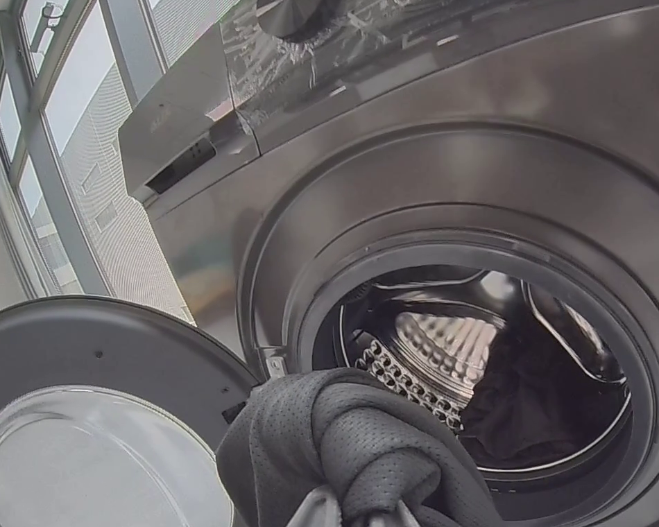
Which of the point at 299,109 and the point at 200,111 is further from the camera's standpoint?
the point at 200,111

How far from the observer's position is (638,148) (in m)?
0.142

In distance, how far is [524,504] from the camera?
0.293m

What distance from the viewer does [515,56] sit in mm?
159

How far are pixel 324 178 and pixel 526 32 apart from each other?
6.14 inches

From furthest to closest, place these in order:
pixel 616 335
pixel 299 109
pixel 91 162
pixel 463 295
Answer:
1. pixel 91 162
2. pixel 463 295
3. pixel 299 109
4. pixel 616 335

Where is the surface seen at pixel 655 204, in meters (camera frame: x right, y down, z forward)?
(0.169, -0.035, 0.147)

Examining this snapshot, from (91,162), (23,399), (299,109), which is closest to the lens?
(299,109)

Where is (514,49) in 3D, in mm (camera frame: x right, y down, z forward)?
(92, -111, 158)

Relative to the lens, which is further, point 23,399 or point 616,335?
point 23,399

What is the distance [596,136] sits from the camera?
153 mm

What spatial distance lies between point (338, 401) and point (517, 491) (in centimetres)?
37.4

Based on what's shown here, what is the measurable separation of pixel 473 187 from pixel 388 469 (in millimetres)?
178

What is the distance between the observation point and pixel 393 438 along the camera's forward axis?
78mm

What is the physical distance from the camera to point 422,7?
0.169m

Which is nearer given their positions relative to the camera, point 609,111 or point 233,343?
point 609,111

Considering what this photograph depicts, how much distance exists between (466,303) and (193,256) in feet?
1.310

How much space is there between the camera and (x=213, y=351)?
0.348 m

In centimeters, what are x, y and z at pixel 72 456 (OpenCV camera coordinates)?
(-27.1, 19.4, 29.6)

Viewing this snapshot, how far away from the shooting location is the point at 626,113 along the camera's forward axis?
0.140m

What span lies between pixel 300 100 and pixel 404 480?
0.758 ft

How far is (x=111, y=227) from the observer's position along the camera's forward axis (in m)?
1.996

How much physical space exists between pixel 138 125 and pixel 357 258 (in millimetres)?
284
